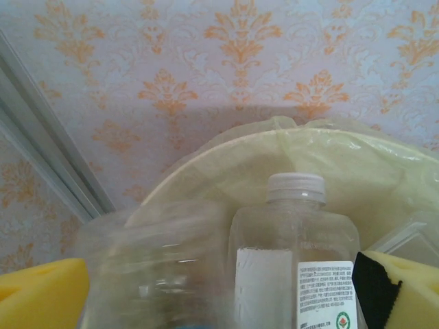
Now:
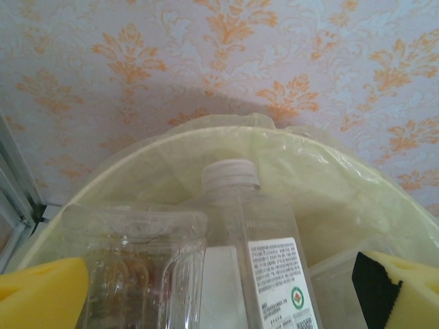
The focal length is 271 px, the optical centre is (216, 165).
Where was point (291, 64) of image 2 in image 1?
[307, 64]
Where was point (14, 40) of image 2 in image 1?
[84, 104]
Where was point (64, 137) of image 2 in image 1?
[132, 170]
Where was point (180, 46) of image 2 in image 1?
[204, 76]
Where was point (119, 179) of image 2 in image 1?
[167, 196]
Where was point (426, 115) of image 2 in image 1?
out of view
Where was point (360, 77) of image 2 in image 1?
[383, 58]
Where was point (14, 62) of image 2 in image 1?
[87, 120]
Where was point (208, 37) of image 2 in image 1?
[225, 61]
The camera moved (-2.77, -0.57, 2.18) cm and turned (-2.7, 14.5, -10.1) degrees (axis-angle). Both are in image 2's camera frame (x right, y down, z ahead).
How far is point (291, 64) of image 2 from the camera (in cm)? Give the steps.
Same point in image 1: (307, 64)
Lens distortion: small
Without the rotation = (307, 64) rotated by (2.7, -14.5, 10.1) degrees = (253, 67)
Shift in x = 253 - 291 = -38 px
Pixels from centre = 253 - 216 = 37 px
Depth = (focal length * move right - pixels from centre * move ahead) / shift = (271 * (-2.77) - 37 * 2.18) / (-38) = (-750.67 - 80.66) / (-38) = -831.33 / (-38) = 21.9 cm
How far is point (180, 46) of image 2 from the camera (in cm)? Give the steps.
Same point in image 1: (204, 76)
Lens distortion: small
Without the rotation = (204, 76) rotated by (2.7, -14.5, 10.1) degrees = (151, 51)
Shift in x = 151 - 180 = -29 px
Pixels from centre = 151 - 216 = -65 px
Depth = (focal length * move right - pixels from centre * move ahead) / shift = (271 * (-2.77) - (-65) * 2.18) / (-29) = (-750.67 - (-141.7)) / (-29) = -608.97 / (-29) = 21.0 cm
